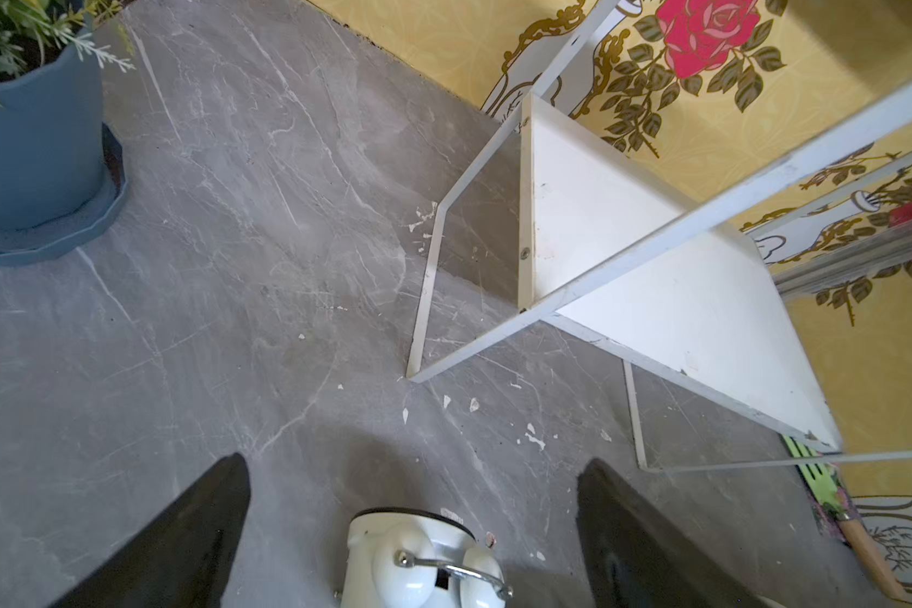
**Question:** In which direction and by how much should the end effector translate sideways to align with the twin-bell clock seen at column 423, row 559? Answer in a sentence.
**Answer:** For the fingers to line up with the twin-bell clock seen at column 423, row 559, the hand should shift 0.009 meters right.

**Question:** How much do I need to move up or down, in my own frame, to center the gripper on the twin-bell clock seen at column 423, row 559? Answer in a sentence.
**Answer:** From the hand camera's perspective, the twin-bell clock seen at column 423, row 559 is offset from the gripper centerline by 0.108 meters down.

